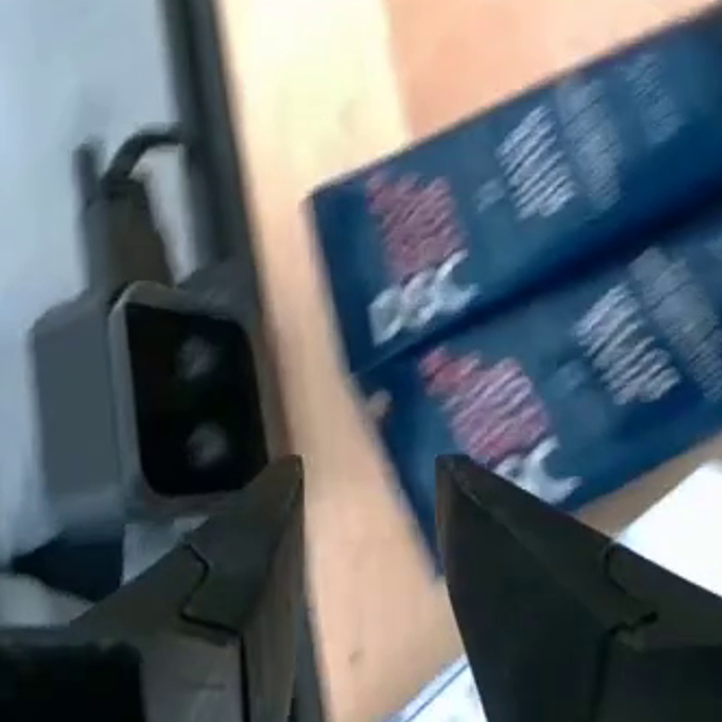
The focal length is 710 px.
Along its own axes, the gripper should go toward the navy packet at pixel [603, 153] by 0.039 meters right and 0.048 meters up.
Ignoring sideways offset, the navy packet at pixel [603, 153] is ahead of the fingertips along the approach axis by 0.023 meters.
